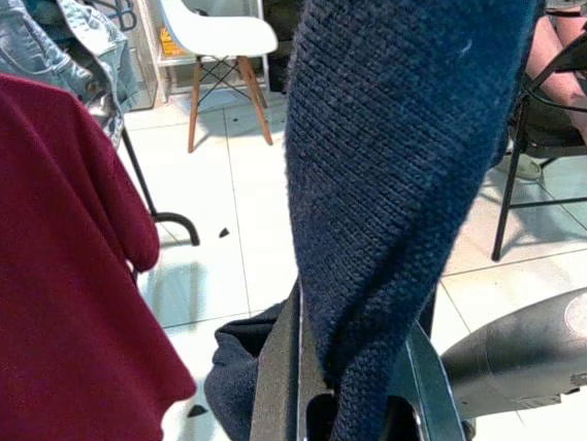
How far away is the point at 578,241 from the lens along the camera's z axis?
1.388 meters

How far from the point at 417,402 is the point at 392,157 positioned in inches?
1.48

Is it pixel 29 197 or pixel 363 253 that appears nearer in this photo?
pixel 363 253

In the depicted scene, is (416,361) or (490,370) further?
(490,370)

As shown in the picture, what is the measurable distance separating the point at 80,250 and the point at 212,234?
869 mm

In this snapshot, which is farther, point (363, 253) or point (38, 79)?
point (38, 79)

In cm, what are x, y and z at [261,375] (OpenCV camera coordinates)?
(-0.6, 2.7, 7.4)

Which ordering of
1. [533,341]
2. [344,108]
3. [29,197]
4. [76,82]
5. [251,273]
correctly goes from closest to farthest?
[344,108] < [533,341] < [29,197] < [76,82] < [251,273]

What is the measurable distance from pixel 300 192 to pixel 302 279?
0.051 ft

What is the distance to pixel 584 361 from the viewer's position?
0.340 metres

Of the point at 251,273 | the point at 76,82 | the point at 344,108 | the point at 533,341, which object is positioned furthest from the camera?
the point at 251,273

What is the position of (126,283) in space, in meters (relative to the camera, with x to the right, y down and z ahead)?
(-0.249, 0.094, 0.632)

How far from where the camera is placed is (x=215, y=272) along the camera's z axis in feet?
4.302

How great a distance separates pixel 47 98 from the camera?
510 mm

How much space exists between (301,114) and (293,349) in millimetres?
39

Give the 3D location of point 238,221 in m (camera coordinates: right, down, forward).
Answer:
(-0.192, 0.003, 1.484)

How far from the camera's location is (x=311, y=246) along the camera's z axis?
6.8 centimetres

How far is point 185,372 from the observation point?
74.7 cm

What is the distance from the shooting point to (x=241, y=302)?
120.7 centimetres

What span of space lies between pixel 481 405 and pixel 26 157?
584 mm

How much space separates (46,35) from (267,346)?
2.541 ft

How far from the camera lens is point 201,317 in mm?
1186

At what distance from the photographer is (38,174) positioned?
0.515m
